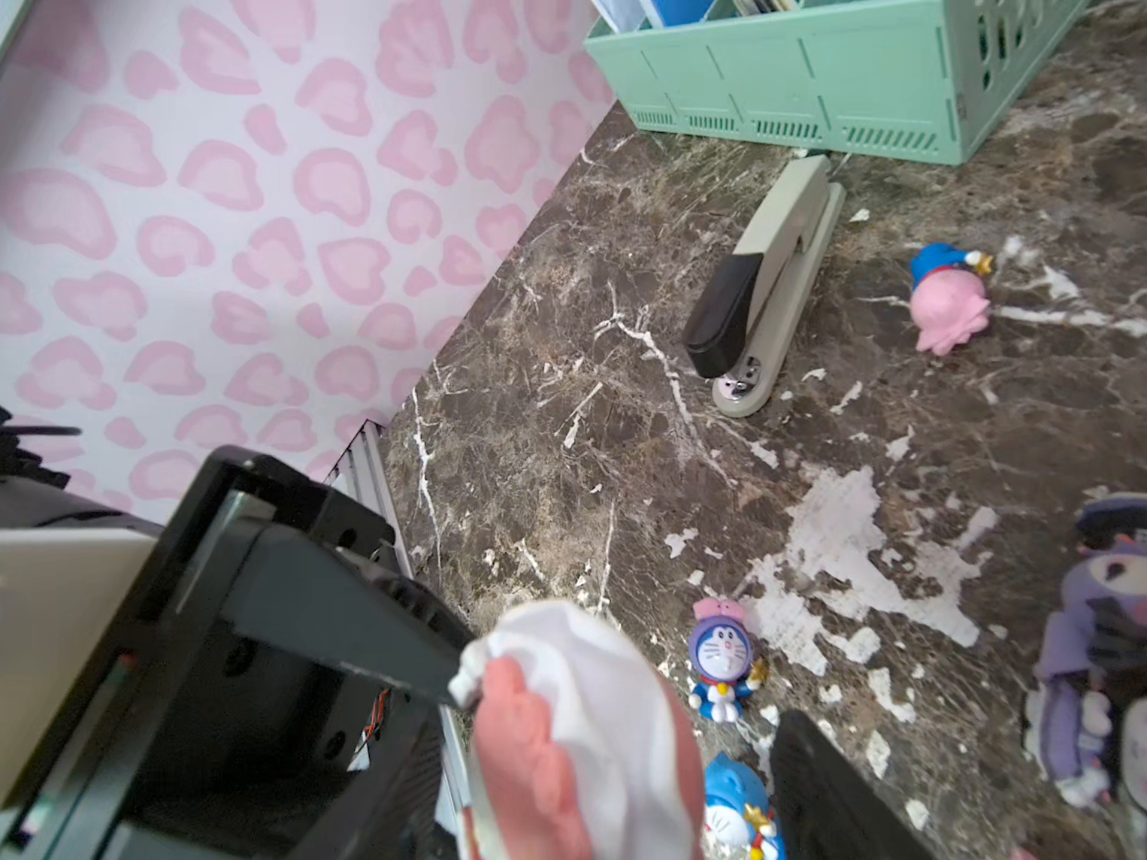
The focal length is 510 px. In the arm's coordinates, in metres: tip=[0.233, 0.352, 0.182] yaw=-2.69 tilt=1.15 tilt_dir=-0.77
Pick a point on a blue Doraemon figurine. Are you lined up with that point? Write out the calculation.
Blue Doraemon figurine: pixel (741, 812)
Spot straight below the gripper: (606, 740)
Error right in the image ≈ -0.038 m, after correcting for the viewing angle (in raw pixels, the point is right of the landing spot)
Error up in the image ≈ -0.013 m
Image right, in the arm's axes = (cos(yaw), sin(yaw)) = (cos(-2.69), sin(-2.69)) = (-0.900, -0.436)
Image up, in the arm's axes = (-sin(yaw), cos(yaw)) = (0.436, -0.900)
Move = error right * image right + error up * image up = -0.038 * (-0.900, -0.436) + (-0.013) * (0.436, -0.900) = (0.029, 0.028) m
Goal = tip + move = (0.233, 0.352) + (0.029, 0.028) = (0.262, 0.380) m
Length of the move = sqrt(0.029^2 + 0.028^2) = 0.040 m
Lined up (within 0.02 m)? 0.040 >= 0.02, so no
